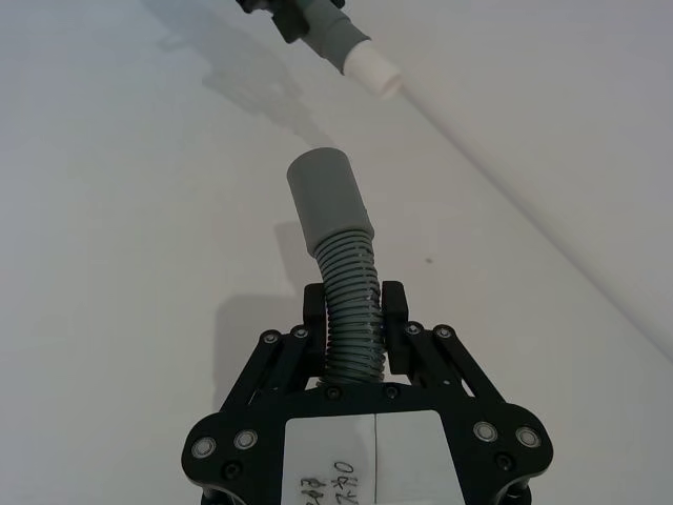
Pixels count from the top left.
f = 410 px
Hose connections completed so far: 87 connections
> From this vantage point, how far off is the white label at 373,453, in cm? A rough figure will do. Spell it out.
Ten centimetres.
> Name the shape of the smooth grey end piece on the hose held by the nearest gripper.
A cylinder
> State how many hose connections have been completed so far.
87 connections
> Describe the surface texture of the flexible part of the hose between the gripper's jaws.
It has closely spaced ridges running around it like a coil.
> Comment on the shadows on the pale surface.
Soft grey shadows fall on the pale surface to the left of the objects.
